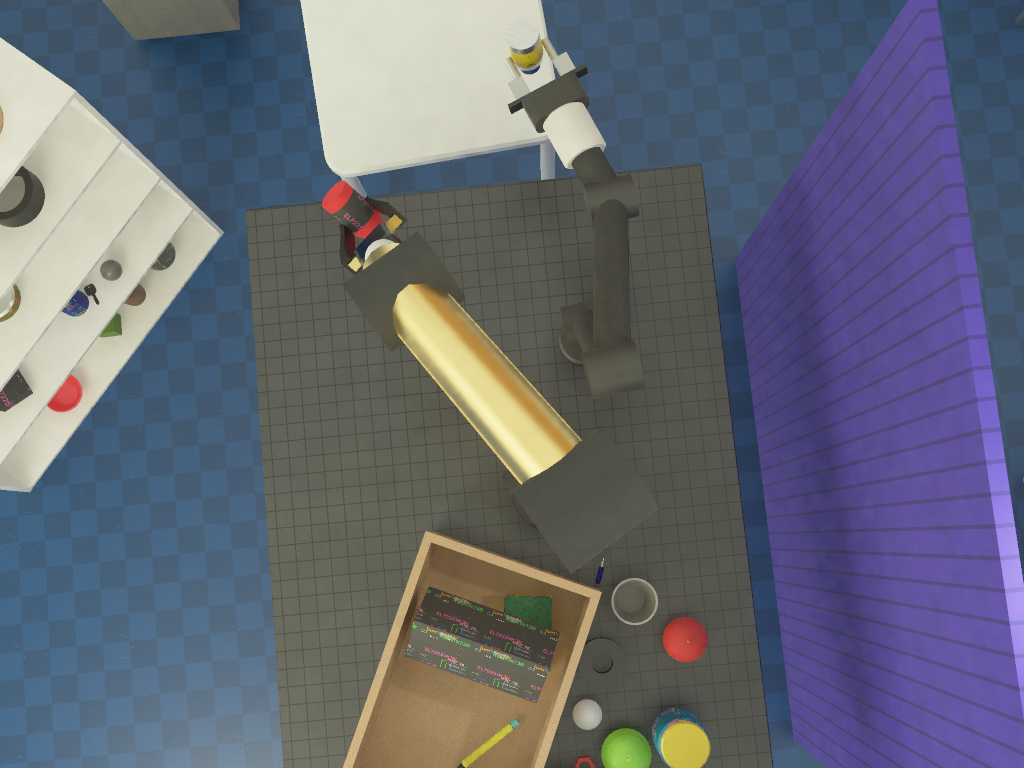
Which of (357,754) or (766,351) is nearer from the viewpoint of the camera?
(357,754)

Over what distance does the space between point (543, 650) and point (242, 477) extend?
112.7cm

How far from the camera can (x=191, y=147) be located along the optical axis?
8.822 ft

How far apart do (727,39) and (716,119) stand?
0.187 meters

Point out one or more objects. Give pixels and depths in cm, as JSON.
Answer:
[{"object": "box", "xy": [482, 644], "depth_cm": 164.9}, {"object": "bottle", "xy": [524, 45], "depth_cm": 159.7}]

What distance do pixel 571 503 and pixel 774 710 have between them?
60.39 inches

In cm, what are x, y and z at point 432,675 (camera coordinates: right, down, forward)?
(-11.7, 43.0, 178.2)

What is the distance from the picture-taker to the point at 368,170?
2199 millimetres

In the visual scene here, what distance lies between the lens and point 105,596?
2.567 metres

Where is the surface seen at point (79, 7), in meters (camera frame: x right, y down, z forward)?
(-0.981, -0.854, 2.739)

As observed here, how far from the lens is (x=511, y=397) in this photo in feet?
4.115

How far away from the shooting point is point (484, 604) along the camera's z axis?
1793 millimetres

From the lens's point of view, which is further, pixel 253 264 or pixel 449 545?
pixel 253 264

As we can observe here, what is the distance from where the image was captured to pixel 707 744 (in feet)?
5.376

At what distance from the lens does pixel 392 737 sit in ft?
5.815

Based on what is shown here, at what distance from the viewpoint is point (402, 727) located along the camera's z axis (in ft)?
5.819

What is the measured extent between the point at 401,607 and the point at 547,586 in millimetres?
236
